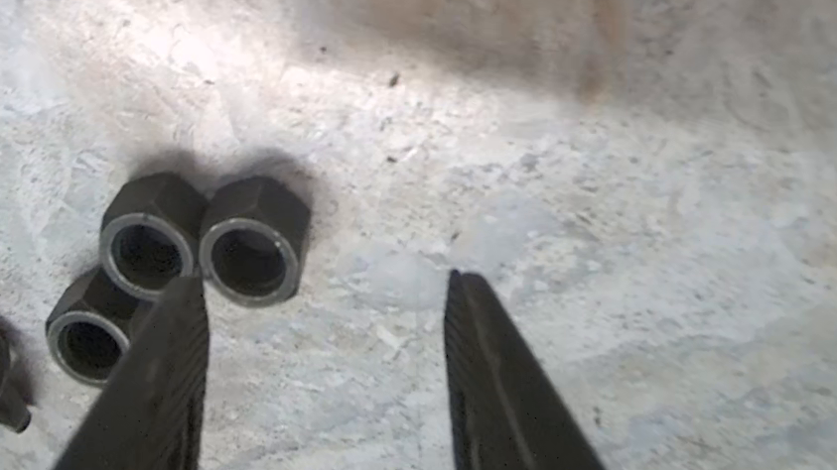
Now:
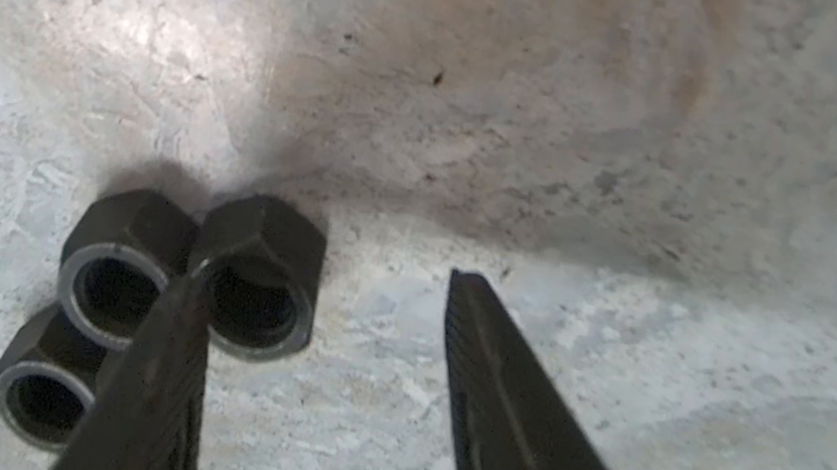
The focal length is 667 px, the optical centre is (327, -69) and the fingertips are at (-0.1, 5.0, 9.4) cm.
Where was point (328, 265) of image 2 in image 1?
[313, 232]
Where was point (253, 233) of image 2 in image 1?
[252, 207]
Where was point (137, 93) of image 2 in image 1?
[159, 95]
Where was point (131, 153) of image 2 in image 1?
[155, 143]
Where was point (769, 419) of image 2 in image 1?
[672, 355]
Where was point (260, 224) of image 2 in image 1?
[258, 200]
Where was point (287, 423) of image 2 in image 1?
[284, 366]
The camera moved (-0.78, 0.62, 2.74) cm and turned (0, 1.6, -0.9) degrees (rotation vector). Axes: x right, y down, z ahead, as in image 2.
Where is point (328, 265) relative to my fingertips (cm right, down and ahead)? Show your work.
In image 1: (313, 232)
Lens distortion: small
With the camera's turn undone = (313, 232) rotated by (0, -1.6, 0.9) degrees = (290, 232)
Parallax in x = 290 - 328 = -38 px
Pixels from centre = 290 - 327 = -37 px
Depth = (focal length × move right - pixels from centre × move ahead) / parallax = (667 × (-0.78) - (-37) × 2.74) / (-38) = (-520.26 - (-101.38)) / (-38) = -418.88 / (-38) = 11.0 cm
Right of the camera ≈ 0.0 cm
Down from the camera ≈ 5.1 cm
From the fingertips = (right, down, depth) - fingertips = (0.0, 5.1, 11.0) - (-0.1, 5.0, 9.4) = (0.1, 0.1, 1.6) cm
Would closing now pinch that exact spot? maybe
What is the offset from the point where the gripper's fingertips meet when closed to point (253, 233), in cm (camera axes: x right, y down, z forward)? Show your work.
In image 1: (252, 207)
Lens distortion: small, but non-square pixels can throw off triangulation
Estimated depth ≈ 10.4 cm
Right of the camera ≈ -1.1 cm
Down from the camera ≈ 4.4 cm
From the fingertips = (right, down, depth) - fingertips = (-1.1, 4.4, 10.4) - (-0.1, 5.0, 9.4) = (-1.0, -0.6, 1.0) cm
Would closing now pinch that exact spot? maybe
